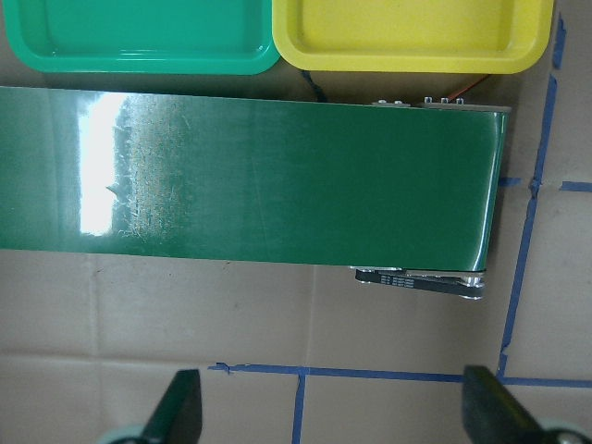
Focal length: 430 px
The point at (575, 331) further away than the point at (290, 124)? Yes
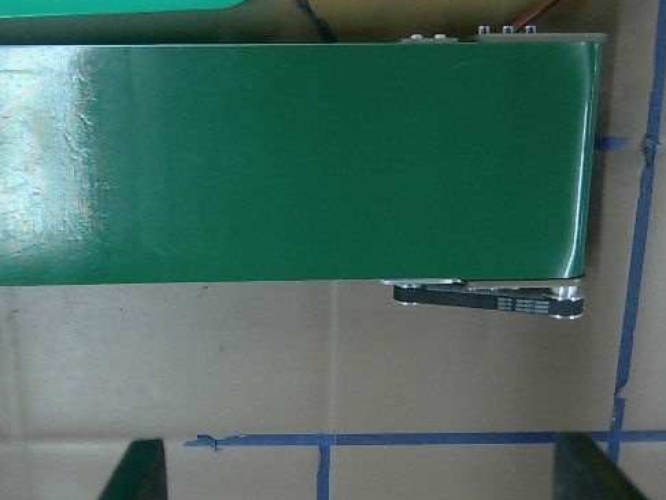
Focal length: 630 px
The point at (409, 222) further away than the point at (269, 403)? No
